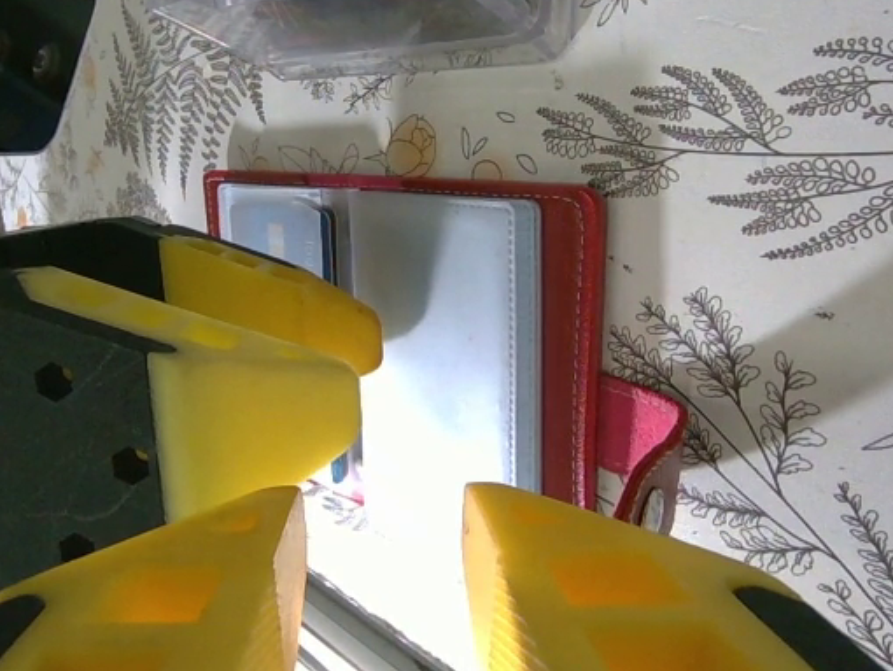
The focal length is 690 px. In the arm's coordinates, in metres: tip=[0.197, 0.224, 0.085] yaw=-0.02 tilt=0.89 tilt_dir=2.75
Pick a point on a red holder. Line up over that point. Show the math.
Red holder: at (576, 310)
Where the gripper would land: (645, 392)
Offset right in the picture ≈ -0.013 m
Offset up in the picture ≈ 0.016 m
Picture right, in the arm's axes = (cos(yaw), sin(yaw)) = (cos(-0.02), sin(-0.02)) = (1.000, -0.020)
Picture up, in the arm's axes = (-sin(yaw), cos(yaw)) = (0.020, 1.000)
Move = offset right × picture right + offset up × picture up = -0.013 × (1.000, -0.020) + 0.016 × (0.020, 1.000) = (-0.013, 0.016) m
New position = tip + move = (0.197, 0.224) + (-0.013, 0.016) = (0.184, 0.240) m
Distance to move = √((-0.013)² + 0.016²) = 0.021 m
Already lined up (within 0.02 m)? 0.021 ≥ 0.02, so no
